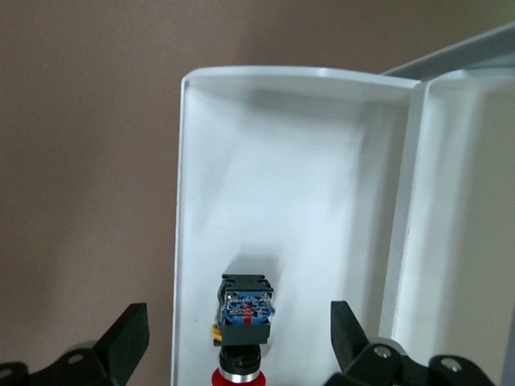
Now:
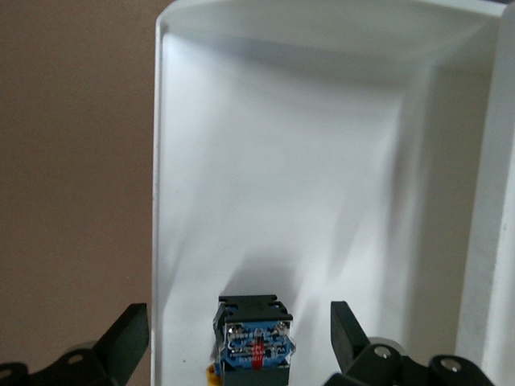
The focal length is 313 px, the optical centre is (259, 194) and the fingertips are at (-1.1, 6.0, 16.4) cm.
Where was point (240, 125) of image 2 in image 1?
[243, 152]
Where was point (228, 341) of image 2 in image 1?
[227, 304]
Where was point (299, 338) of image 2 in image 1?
[278, 305]
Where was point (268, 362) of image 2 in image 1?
[255, 320]
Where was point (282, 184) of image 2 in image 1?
[272, 195]
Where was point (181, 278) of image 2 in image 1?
[196, 260]
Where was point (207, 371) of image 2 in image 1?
[212, 327]
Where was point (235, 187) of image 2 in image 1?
[237, 197]
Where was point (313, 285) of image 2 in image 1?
[293, 269]
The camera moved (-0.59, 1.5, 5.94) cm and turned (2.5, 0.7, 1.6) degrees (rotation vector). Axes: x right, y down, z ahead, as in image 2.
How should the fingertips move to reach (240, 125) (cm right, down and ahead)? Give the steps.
In image 1: (243, 152)
Lens distortion: small
With the camera's turn undone = (243, 152) rotated by (-2.5, -0.7, -1.6) degrees = (238, 166)
Disparity in y = 166 - 125 = 41 px
Pixels from centre = 166 - 194 = -28 px
Depth = (focal length * move down - pixels from centre * move ahead) / disparity = (313 * 1.5 - (-28) * 5.94) / 41 = (469.5 - (-166.32)) / 41 = 635.82 / 41 = 15.5 cm
Right of the camera = (x - centre x) * depth / focal length = (240 - 259) * 15.5 / 313 = -0.9 cm
Down from the camera = (y - centre y) * depth / focal length = (125 - 194) * 15.5 / 313 = -3.4 cm
From the fingertips = (right, down, depth) - fingertips = (-0.9, -3.4, 15.5) - (-1.1, 6.0, 16.4) = (0.2, -9.4, -0.9) cm
Between the fingers? no
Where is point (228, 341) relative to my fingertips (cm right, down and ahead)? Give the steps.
In image 1: (227, 304)
Lens distortion: small
With the camera's turn undone = (227, 304) rotated by (-2.5, -0.7, -1.6) degrees = (226, 321)
Disparity in y = 321 - 341 = -20 px
Pixels from centre = 321 - 194 = 127 px
Depth = (focal length * move down - pixels from centre * move ahead) / disparity = (313 * 1.5 - 127 * 5.94) / (-20) = (469.5 - 754.38) / (-20) = -284.88 / (-20) = 14.2 cm
Right of the camera = (x - centre x) * depth / focal length = (228 - 259) * 14.2 / 313 = -1.4 cm
Down from the camera = (y - centre y) * depth / focal length = (341 - 194) * 14.2 / 313 = 6.7 cm
From the fingertips = (right, down, depth) - fingertips = (-1.4, 6.7, 14.2) - (-1.1, 6.0, 16.4) = (-0.3, 0.7, -2.2) cm
Between the fingers? yes
